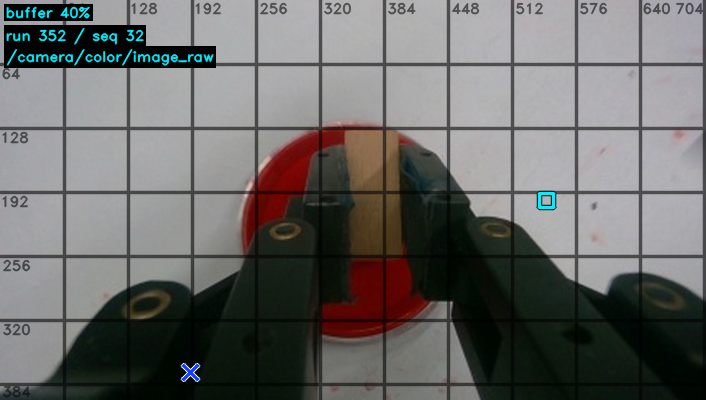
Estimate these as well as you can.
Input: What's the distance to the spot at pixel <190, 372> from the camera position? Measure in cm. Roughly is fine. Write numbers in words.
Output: six centimetres
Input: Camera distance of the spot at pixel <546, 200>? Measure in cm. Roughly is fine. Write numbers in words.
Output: fourteen centimetres
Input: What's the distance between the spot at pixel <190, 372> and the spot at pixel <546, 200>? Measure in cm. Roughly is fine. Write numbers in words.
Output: fourteen centimetres
